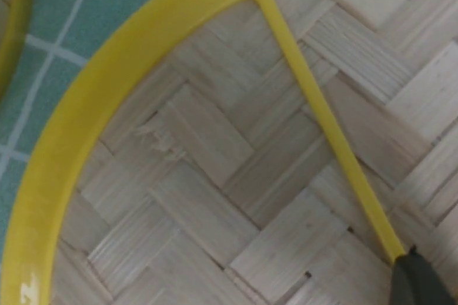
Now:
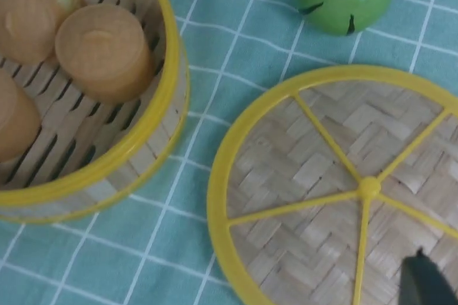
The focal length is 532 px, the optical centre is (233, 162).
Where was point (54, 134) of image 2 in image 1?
out of view
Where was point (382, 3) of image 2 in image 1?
out of view
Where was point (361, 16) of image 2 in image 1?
out of view
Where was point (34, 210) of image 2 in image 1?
out of view
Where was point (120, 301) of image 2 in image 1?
out of view
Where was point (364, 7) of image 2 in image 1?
out of view
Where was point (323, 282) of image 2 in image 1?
out of view
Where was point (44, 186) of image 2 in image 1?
out of view
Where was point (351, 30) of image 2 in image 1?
out of view
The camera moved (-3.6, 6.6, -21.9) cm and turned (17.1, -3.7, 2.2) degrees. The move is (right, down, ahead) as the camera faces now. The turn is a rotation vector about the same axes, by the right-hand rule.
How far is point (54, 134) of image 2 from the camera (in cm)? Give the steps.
Same point in image 1: out of view, so can't triangulate
Depth by eye ≈ 40.5 cm
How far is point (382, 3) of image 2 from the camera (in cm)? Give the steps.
Same point in image 1: out of view, so can't triangulate
Depth by eye ≈ 39.2 cm
